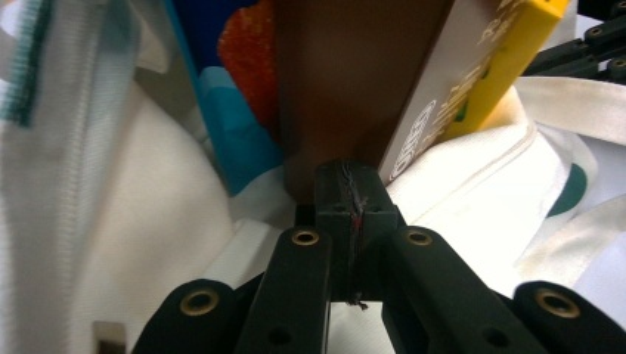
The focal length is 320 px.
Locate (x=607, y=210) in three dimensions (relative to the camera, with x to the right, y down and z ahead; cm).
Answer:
(16.1, 1.8, 17.5)

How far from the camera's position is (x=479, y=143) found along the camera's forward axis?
0.419ft

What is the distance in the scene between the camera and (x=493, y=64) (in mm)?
122

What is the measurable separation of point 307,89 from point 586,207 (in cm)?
17.6

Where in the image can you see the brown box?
[347, 81]

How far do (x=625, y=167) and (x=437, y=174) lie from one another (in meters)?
0.168

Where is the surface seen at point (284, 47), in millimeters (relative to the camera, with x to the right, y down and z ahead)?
(-10, -44, 109)

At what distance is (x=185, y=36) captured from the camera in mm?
94

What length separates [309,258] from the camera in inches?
2.54

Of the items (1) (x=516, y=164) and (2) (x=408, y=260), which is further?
(1) (x=516, y=164)

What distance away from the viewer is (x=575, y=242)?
0.551ft

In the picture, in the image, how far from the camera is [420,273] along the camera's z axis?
0.061 metres

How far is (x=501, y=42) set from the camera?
0.111m

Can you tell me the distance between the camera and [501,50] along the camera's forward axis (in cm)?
11.7

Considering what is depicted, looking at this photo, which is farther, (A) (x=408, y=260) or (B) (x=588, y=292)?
(B) (x=588, y=292)

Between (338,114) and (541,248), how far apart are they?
13.6 centimetres

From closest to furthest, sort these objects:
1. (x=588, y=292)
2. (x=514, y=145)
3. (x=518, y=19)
1. (x=518, y=19)
2. (x=514, y=145)
3. (x=588, y=292)

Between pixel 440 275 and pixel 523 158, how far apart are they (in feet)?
0.309
